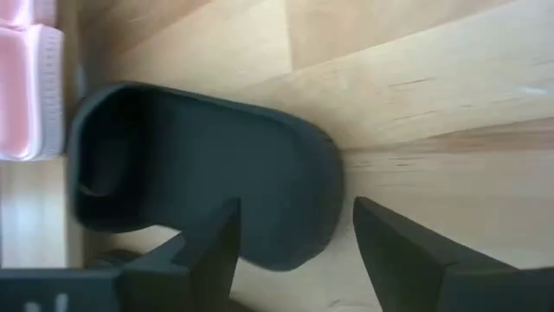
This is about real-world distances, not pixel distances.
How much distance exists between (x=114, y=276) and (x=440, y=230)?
126mm

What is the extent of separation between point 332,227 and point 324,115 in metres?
0.058

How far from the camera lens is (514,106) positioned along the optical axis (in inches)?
4.15

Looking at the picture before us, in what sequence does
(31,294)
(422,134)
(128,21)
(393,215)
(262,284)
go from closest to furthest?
1. (31,294)
2. (393,215)
3. (422,134)
4. (262,284)
5. (128,21)

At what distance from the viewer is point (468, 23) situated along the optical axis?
11.2 cm

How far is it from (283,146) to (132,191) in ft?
0.398

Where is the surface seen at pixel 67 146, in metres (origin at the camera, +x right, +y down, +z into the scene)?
(-0.166, -0.009, 0.221)

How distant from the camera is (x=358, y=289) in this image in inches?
5.55

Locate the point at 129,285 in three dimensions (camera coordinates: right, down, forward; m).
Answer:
(-0.018, 0.016, 0.035)

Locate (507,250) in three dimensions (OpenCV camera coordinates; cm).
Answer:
(9.0, 3.6, 10.8)

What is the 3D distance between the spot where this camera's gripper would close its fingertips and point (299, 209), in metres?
0.044

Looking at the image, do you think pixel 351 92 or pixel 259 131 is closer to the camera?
pixel 351 92

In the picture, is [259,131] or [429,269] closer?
[429,269]

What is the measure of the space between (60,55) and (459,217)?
0.831 feet

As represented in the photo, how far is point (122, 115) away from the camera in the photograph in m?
0.191

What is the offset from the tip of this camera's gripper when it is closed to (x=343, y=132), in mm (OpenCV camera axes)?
(23, -31, 33)

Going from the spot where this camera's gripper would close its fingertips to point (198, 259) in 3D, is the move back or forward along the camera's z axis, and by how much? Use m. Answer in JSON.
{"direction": "back", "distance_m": 0.049}

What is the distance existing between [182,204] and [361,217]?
0.137 meters

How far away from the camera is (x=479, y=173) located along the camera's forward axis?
11.2cm

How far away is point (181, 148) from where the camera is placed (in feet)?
0.638

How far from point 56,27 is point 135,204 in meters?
0.144

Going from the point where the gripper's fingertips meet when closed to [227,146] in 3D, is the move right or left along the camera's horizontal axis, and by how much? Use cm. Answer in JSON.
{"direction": "left", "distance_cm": 4.1}

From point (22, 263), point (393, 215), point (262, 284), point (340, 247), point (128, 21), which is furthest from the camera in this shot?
point (22, 263)

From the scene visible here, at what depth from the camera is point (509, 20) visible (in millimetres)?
105

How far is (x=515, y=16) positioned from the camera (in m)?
0.105

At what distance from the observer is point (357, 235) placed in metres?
0.103

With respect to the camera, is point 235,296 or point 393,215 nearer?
point 393,215
